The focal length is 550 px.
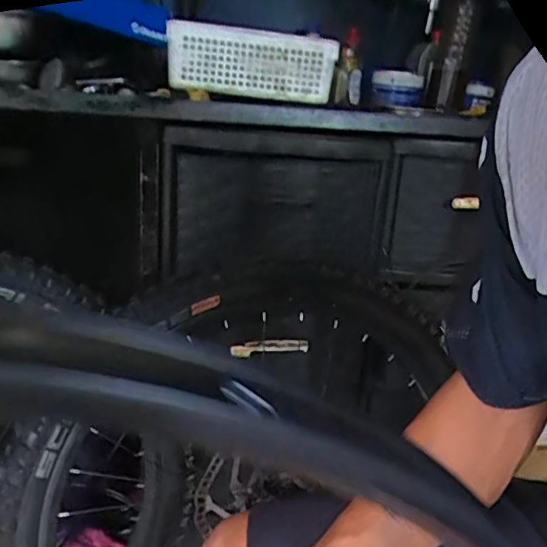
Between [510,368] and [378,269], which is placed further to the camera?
[378,269]

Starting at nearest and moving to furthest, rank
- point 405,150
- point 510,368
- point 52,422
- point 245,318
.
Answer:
point 510,368, point 52,422, point 245,318, point 405,150

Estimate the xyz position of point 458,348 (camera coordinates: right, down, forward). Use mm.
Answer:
(150, 61, 448)

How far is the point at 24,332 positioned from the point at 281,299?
12.96 inches

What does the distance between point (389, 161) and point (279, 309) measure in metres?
0.283

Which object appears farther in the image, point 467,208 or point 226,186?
point 467,208

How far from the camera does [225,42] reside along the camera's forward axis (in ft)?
2.447

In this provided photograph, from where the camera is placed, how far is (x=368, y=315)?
0.779m

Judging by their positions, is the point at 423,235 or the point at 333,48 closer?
the point at 333,48

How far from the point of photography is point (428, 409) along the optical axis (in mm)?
467

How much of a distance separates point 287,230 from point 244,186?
0.086m

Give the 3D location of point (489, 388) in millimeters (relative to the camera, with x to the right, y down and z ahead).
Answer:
(162, 86, 413)

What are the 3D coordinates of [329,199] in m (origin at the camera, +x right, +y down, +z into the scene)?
(0.080, -0.107, 0.798)

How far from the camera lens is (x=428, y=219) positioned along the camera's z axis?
0.862 m

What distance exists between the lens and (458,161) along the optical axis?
853mm

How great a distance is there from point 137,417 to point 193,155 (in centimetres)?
35.8

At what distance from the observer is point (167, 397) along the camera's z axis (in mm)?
753

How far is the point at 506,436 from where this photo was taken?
44.2 centimetres

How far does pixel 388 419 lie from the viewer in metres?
0.888

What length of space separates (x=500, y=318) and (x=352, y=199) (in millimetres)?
454

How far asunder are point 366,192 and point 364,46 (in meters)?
0.373

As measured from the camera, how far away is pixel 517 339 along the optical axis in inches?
14.62

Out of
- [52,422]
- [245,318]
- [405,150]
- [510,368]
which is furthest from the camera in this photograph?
[405,150]
